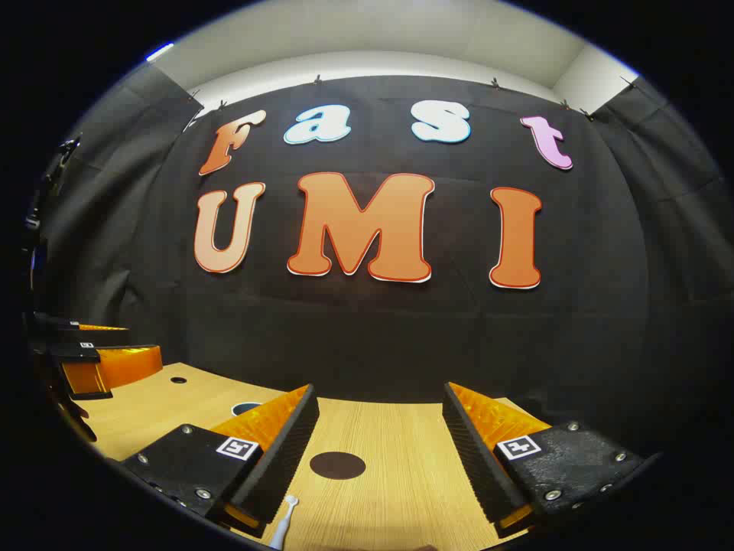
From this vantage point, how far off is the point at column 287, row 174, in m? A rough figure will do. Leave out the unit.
0.65

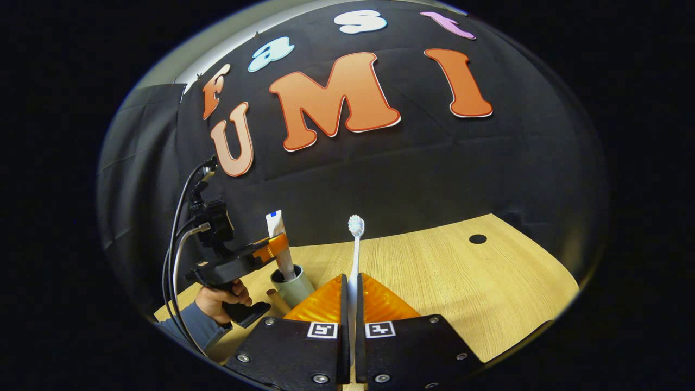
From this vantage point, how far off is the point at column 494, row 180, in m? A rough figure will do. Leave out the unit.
0.39

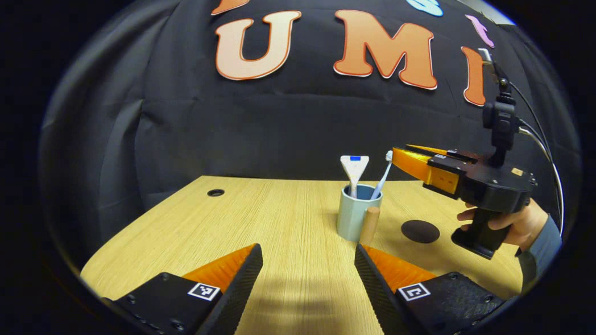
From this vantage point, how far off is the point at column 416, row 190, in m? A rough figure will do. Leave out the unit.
0.54

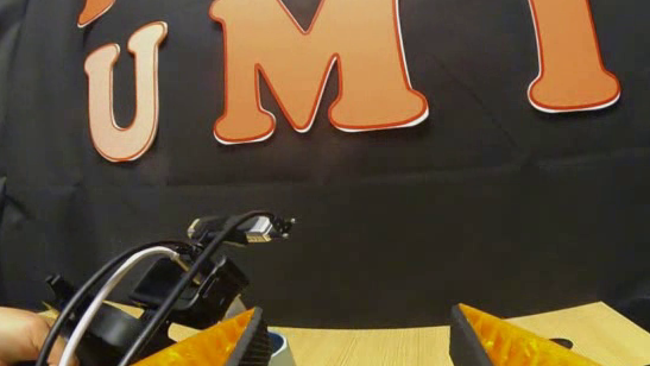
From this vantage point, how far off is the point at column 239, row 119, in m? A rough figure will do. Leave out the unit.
0.62

